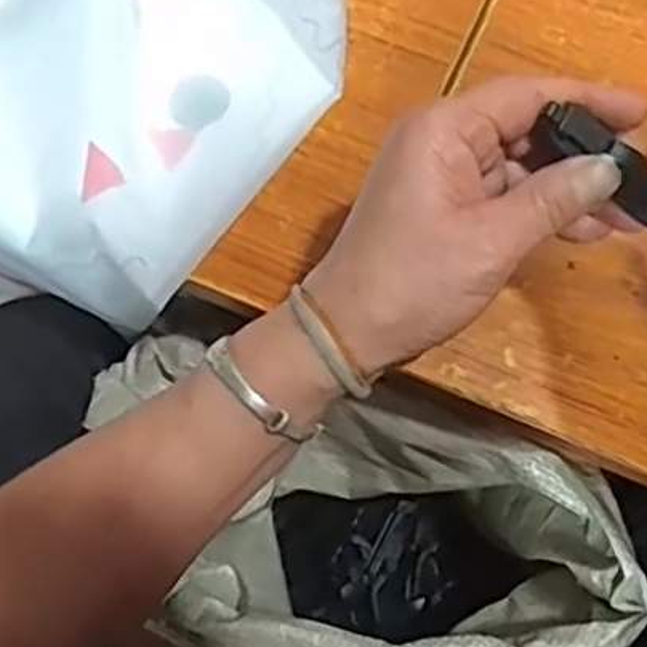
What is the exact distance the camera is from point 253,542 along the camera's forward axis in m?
0.66

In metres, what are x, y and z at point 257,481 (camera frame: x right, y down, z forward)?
(-0.025, 0.062, 0.354)

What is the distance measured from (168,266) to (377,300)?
171 millimetres

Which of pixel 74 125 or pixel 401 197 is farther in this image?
pixel 74 125

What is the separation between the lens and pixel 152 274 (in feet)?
1.50

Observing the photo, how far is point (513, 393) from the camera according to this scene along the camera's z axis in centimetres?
42.8

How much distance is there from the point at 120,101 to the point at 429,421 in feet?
0.78

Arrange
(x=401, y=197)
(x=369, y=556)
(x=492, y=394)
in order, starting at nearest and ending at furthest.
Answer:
(x=401, y=197) < (x=492, y=394) < (x=369, y=556)

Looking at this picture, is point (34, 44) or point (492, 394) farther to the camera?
point (34, 44)

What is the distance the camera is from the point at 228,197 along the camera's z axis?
1.544 ft

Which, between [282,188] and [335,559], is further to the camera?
[335,559]

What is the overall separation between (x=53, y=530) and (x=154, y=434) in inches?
1.96

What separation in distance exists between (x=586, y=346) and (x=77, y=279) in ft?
0.85

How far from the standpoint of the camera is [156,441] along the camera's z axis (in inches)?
13.41

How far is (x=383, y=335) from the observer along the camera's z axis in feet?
1.06

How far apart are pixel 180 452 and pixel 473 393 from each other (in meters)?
0.16

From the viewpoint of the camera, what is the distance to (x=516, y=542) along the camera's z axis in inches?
23.37

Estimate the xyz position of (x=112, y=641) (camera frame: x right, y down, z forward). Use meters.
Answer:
(-0.082, 0.125, 0.358)

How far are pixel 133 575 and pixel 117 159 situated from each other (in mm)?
212

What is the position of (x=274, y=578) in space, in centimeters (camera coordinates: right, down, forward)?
(-3.6, 19.5, 68.4)

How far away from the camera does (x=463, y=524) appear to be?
2.377 feet

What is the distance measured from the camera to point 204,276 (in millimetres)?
460

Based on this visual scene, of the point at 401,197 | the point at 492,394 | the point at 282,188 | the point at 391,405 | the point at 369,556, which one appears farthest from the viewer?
the point at 369,556
